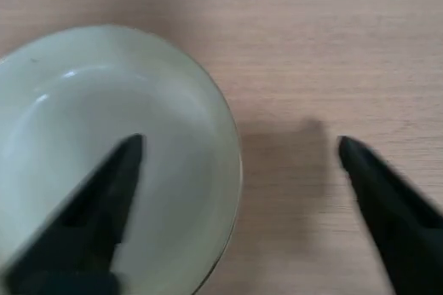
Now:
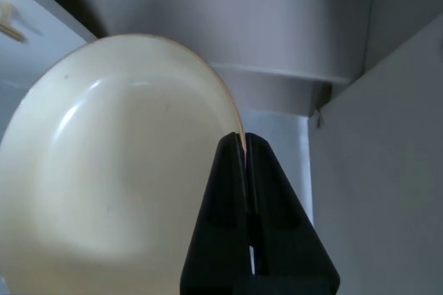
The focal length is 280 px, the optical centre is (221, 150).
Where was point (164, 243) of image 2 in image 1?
out of view
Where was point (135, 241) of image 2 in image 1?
out of view
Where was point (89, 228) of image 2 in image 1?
out of view
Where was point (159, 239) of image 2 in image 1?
out of view
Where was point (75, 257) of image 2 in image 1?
out of view
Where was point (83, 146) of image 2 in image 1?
out of view
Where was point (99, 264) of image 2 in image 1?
out of view
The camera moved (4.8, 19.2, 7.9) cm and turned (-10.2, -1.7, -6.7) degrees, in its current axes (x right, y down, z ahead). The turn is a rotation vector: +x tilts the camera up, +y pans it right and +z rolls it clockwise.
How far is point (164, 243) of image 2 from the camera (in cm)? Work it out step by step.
Same point in image 1: out of view, so can't triangulate
Depth by eye: about 16.2 cm
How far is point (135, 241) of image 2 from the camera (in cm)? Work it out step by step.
Same point in image 1: out of view, so can't triangulate
Depth by eye: about 16.6 cm
